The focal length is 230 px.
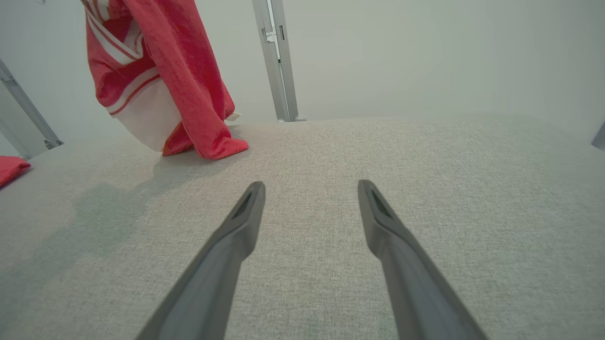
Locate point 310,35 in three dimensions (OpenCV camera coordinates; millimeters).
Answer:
(24, -359, 625)

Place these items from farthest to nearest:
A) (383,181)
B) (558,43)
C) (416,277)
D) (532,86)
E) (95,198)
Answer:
(532,86) > (558,43) > (95,198) > (383,181) > (416,277)

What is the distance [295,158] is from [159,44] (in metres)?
0.194

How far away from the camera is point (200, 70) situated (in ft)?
0.964

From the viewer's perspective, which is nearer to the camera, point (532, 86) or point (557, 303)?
point (557, 303)

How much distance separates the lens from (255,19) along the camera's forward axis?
615 millimetres

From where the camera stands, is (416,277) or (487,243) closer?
(416,277)

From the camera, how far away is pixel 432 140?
0.321m

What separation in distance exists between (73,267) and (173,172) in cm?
14.7

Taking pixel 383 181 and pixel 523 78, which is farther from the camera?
pixel 523 78

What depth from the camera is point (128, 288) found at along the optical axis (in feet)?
0.630

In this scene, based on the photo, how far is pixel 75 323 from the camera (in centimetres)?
17.5

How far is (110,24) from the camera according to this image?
0.227m

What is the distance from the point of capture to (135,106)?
28.4cm

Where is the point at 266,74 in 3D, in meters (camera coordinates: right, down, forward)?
(-0.107, -0.283, 0.698)

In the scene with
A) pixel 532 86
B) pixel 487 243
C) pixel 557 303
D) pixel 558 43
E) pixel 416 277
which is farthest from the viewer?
pixel 532 86

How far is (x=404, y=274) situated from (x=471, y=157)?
279 mm

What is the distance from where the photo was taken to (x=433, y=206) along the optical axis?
223 millimetres

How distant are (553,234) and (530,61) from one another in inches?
25.27

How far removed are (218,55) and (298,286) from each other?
0.699 meters

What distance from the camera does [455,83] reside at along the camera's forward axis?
2.094 ft

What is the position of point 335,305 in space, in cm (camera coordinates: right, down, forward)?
(2.4, 9.7, 16.4)

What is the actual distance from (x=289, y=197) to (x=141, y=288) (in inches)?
5.99
